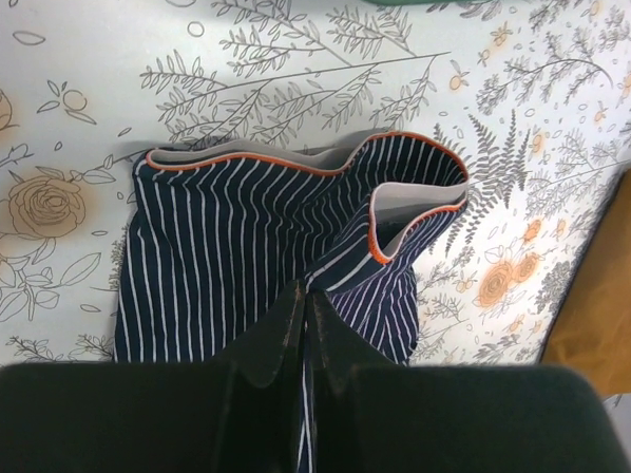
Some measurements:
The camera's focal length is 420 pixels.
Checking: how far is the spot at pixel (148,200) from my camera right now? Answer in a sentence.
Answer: Judging by eye, the spot at pixel (148,200) is 17.9 cm from the camera.
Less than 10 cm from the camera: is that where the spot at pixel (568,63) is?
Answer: nope
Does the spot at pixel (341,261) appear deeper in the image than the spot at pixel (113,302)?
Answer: nope
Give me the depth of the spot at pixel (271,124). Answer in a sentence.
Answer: From the viewpoint of this photo, the spot at pixel (271,124) is 20.0 cm away.
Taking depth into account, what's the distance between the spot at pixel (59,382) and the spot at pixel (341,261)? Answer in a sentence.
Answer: The vector from the spot at pixel (59,382) to the spot at pixel (341,261) has a length of 13.4 cm.
